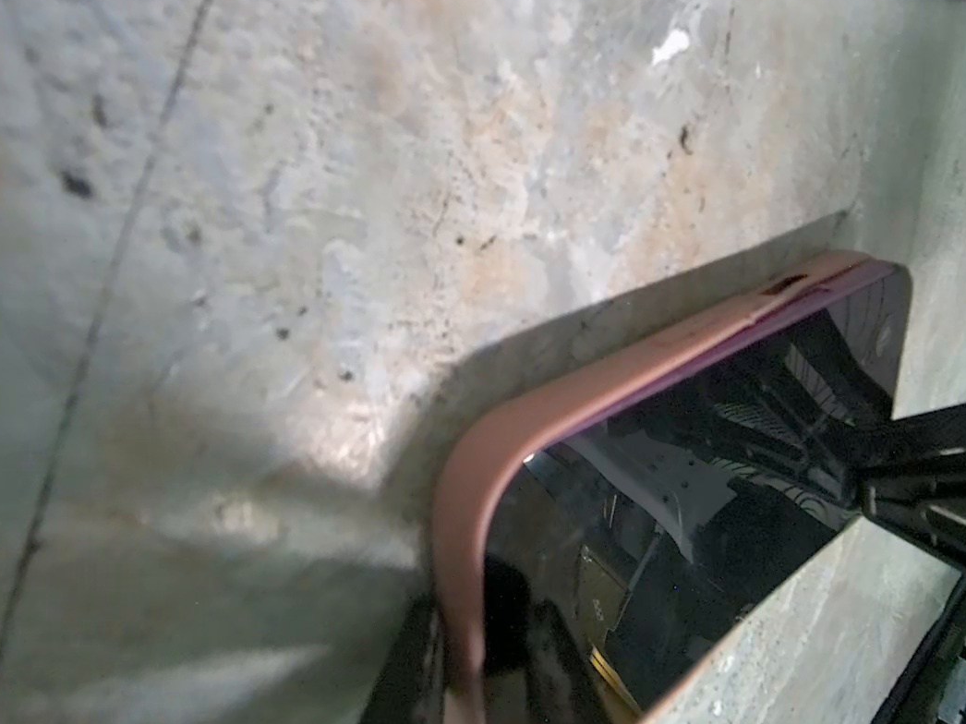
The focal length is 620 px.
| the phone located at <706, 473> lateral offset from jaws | Right 4.5 centimeters |
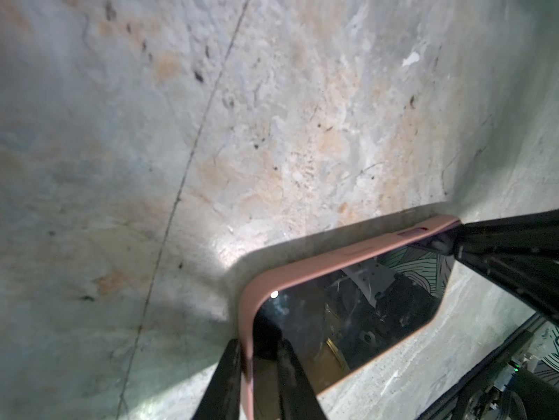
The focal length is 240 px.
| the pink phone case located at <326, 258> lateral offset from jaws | Right 3.0 centimeters |
